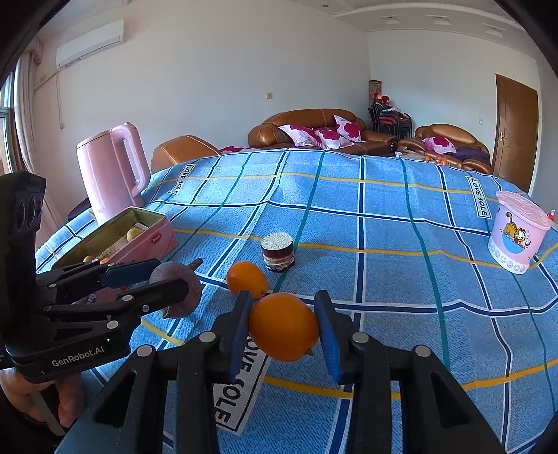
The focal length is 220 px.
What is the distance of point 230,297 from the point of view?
0.197m

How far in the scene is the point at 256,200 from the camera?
0.346 m

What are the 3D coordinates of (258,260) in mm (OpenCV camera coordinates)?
(-25, 22, 237)

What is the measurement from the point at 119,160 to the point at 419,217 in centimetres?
58.1

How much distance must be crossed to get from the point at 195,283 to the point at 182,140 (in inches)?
53.10

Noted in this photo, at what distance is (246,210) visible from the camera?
0.332m

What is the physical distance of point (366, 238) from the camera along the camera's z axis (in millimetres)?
247

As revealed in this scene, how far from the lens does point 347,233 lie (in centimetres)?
26.2

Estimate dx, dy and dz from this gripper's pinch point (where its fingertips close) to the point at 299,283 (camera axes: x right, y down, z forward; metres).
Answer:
(0.017, 0.005, 0.076)

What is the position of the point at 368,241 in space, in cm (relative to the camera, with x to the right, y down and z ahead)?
(10.4, 0.1, 24.2)

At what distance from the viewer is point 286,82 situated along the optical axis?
7.727 feet

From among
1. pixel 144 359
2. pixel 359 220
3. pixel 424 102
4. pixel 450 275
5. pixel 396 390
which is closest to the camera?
pixel 144 359

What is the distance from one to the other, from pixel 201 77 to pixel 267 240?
2526 millimetres

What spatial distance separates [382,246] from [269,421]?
8.29 inches

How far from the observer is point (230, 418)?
0.104m

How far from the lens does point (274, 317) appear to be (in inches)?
3.94

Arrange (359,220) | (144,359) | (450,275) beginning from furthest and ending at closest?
(359,220) → (450,275) → (144,359)

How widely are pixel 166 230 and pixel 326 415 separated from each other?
27.5cm

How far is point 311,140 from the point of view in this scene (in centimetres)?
211.0

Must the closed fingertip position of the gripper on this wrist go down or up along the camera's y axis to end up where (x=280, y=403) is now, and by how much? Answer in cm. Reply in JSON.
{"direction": "down", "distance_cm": 7.3}

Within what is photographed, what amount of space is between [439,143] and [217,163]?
10.620 feet

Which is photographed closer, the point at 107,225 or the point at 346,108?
the point at 107,225

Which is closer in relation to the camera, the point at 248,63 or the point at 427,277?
the point at 427,277

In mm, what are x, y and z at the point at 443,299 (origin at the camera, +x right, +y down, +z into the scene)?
(151, 54, 152)

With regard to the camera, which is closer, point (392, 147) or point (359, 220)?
point (359, 220)

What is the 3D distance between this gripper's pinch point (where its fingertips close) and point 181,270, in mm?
82

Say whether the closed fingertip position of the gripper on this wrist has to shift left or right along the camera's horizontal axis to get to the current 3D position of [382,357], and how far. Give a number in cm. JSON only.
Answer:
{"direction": "right", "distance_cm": 3.5}
